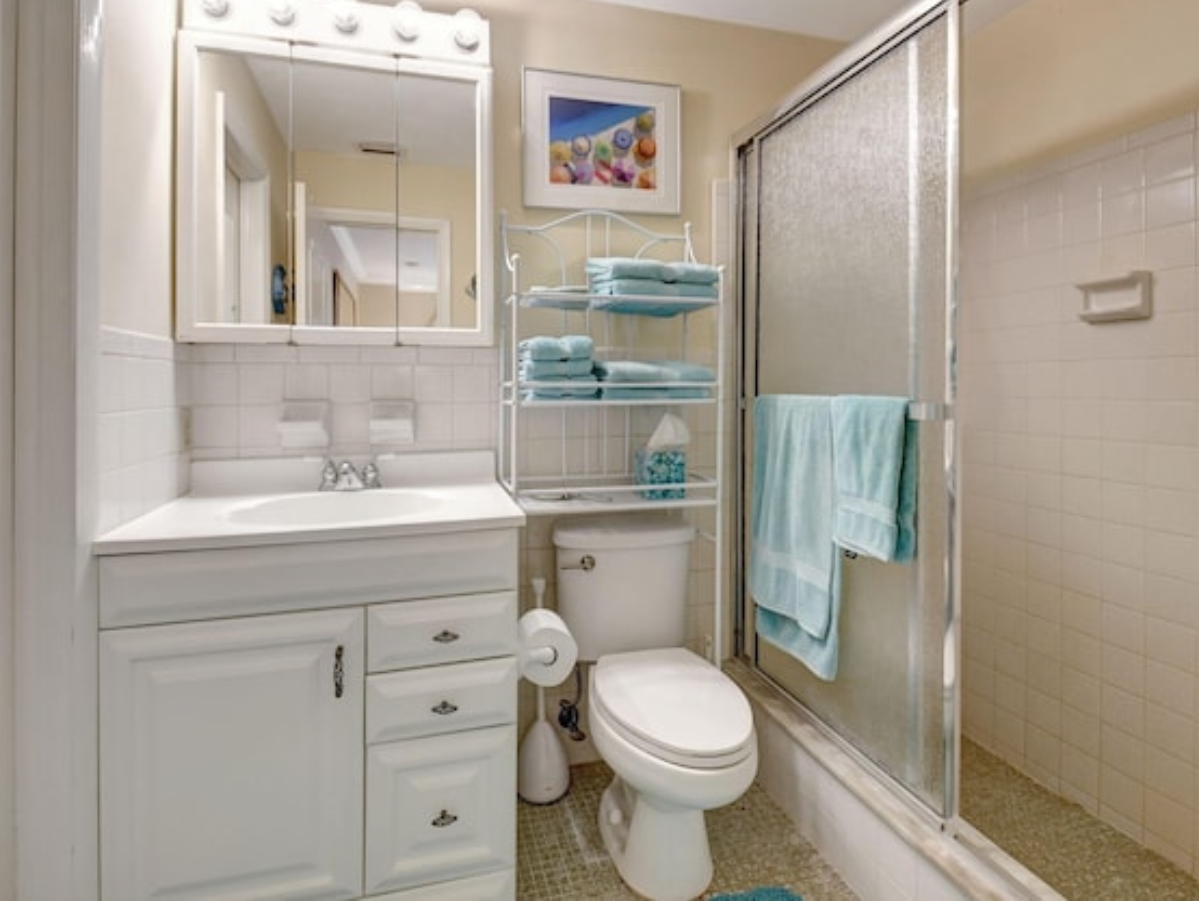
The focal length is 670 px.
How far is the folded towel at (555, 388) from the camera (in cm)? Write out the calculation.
Endpoints: (522, 391), (599, 387)
True size ≈ 19.9 cm
Apparent size = √((599 - 522)² + (391 - 387)²) = 77 px
Depth = focal length · true size / apparent size = 670 · 19.9 / 77 = 173.2 cm
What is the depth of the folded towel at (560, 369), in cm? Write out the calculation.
Endpoints: (519, 371), (594, 369)
True size ≈ 18.8 cm
Apparent size = √((594 - 519)² + (371 - 369)²) = 75 px
Depth = focal length · true size / apparent size = 670 · 18.8 / 75 = 167.9 cm
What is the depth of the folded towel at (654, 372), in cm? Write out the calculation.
Endpoints: (596, 370), (713, 373)
True size ≈ 30.6 cm
Apparent size = √((713 - 596)² + (373 - 370)²) = 117 px
Depth = focal length · true size / apparent size = 670 · 30.6 / 117 = 175.2 cm
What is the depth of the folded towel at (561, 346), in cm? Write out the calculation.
Endpoints: (518, 348), (594, 346)
True size ≈ 18.8 cm
Apparent size = √((594 - 518)² + (348 - 346)²) = 76 px
Depth = focal length · true size / apparent size = 670 · 18.8 / 76 = 165.7 cm
